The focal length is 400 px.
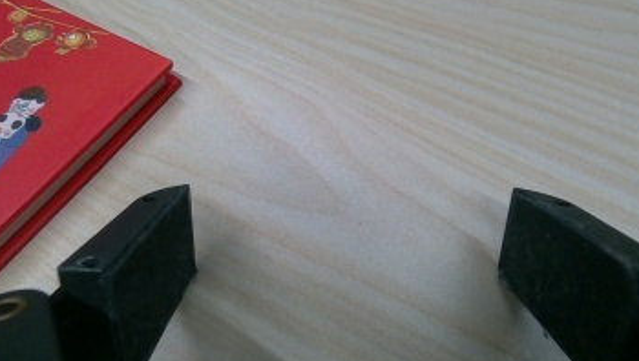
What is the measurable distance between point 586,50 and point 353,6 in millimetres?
85

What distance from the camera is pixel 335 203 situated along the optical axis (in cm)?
11.1

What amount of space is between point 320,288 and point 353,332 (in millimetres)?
13

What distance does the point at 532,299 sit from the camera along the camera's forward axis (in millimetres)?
83

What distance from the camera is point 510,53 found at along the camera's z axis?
14.0cm

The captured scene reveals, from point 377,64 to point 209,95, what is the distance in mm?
58

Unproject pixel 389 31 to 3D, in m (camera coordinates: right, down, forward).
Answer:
(0.025, -0.054, 0.144)

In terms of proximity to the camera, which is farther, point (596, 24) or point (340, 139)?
point (596, 24)

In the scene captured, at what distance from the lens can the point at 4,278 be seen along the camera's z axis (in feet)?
0.32

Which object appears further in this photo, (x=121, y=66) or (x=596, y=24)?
(x=596, y=24)

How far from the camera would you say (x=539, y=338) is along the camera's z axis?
0.10 meters

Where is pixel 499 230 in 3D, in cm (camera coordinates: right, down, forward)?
(4.8, 1.3, 10.8)

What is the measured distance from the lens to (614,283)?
62 mm

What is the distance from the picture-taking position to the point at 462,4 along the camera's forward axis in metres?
0.15

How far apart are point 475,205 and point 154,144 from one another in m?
0.10

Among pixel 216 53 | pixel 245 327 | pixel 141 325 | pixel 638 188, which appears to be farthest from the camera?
pixel 216 53

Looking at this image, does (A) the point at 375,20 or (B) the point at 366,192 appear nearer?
(B) the point at 366,192

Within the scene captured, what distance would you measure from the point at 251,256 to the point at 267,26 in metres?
0.09

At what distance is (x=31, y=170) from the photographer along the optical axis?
3.95 inches

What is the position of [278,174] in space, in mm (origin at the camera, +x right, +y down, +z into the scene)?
(-12, -2, 115)

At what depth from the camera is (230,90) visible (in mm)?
130

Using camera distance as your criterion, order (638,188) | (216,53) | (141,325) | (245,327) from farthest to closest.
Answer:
(216,53), (638,188), (245,327), (141,325)
